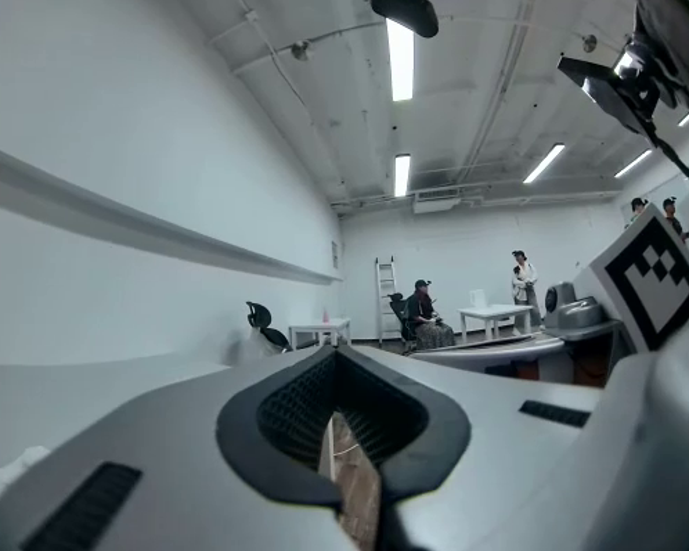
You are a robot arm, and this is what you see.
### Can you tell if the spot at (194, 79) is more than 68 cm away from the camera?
yes

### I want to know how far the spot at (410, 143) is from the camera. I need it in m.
In camera coordinates, the spot at (410, 143) has a depth of 2.858 m.

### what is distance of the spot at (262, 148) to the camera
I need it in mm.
The distance between the lens and the spot at (262, 148) is 1804 mm.

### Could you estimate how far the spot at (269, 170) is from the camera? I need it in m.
The distance from the camera to the spot at (269, 170) is 1.946 m.

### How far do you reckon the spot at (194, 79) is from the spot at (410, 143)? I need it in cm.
The spot at (410, 143) lies at a distance from the spot at (194, 79) of about 301.2 cm.

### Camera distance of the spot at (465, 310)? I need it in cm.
The z-distance from the camera to the spot at (465, 310) is 268.7 cm.

